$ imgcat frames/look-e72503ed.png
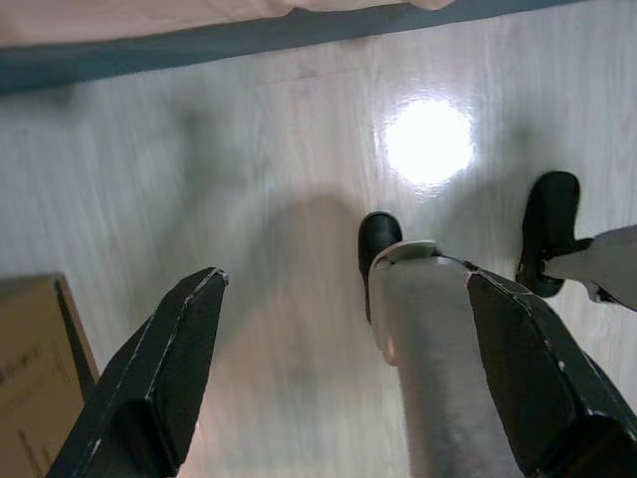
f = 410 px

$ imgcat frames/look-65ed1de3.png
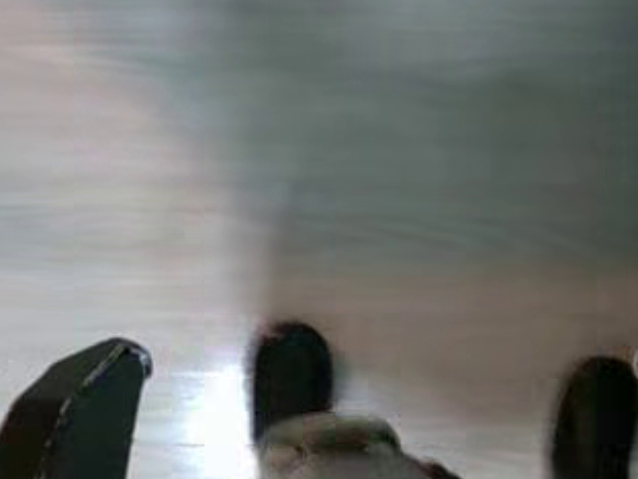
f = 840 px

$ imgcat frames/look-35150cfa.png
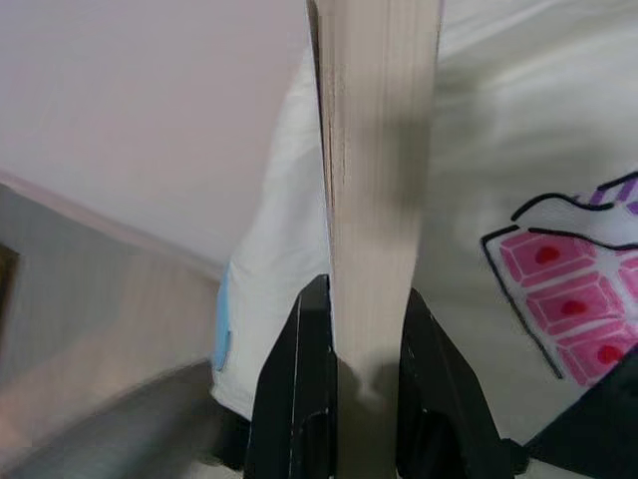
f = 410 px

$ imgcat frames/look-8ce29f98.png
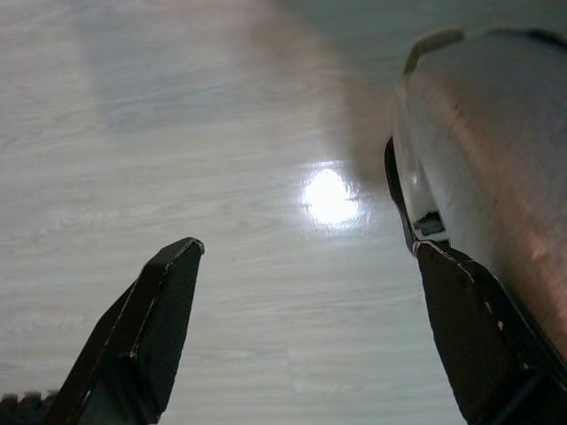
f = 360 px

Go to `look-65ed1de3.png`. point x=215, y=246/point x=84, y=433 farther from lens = Point x=215, y=246
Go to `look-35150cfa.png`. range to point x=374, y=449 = 75 millimetres
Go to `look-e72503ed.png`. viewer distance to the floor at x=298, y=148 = 627 millimetres
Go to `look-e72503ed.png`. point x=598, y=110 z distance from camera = 589 millimetres
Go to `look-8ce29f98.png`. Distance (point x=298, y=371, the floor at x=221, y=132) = 438 millimetres
